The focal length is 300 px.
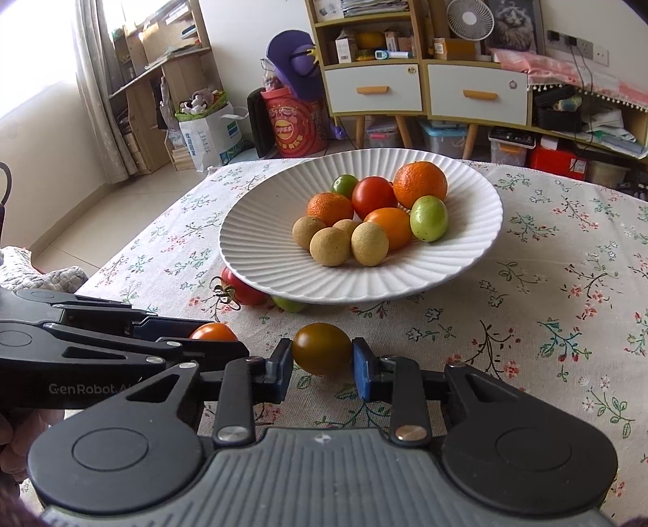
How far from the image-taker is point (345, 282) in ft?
0.555

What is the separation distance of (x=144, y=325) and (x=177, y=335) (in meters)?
0.023

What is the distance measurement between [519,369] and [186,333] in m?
0.197

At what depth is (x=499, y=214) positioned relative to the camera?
16.3cm

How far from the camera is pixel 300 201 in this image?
269 millimetres

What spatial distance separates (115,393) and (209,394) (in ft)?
0.128

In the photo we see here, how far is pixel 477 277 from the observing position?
0.624ft

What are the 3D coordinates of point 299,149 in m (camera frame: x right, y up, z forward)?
(-0.101, 0.574, 1.294)

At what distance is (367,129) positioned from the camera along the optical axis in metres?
1.122

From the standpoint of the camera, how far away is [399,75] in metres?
0.864

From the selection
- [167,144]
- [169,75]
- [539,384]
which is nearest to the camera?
[539,384]

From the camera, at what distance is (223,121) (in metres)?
1.363

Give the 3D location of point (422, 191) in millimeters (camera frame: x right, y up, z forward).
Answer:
(72, 60, 200)

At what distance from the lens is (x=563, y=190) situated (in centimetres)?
24.4

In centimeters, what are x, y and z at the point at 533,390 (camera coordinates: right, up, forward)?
(11.5, -6.2, 12.5)

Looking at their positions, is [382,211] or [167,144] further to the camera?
[167,144]

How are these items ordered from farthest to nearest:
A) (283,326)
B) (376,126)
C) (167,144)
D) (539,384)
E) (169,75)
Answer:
(167,144) > (169,75) > (376,126) > (283,326) > (539,384)

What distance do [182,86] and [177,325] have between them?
1.731 m

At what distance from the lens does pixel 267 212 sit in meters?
0.252

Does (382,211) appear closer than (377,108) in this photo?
Yes

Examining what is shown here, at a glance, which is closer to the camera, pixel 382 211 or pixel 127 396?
pixel 127 396

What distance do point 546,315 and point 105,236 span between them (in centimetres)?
165.9

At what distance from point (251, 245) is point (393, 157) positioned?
0.553ft
